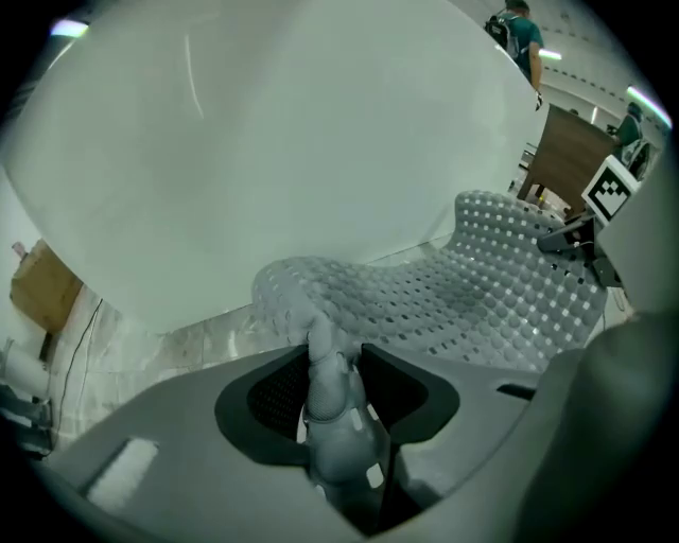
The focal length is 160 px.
**The spot at <470, 203> is less than 20 in from camera, true?**
Yes.

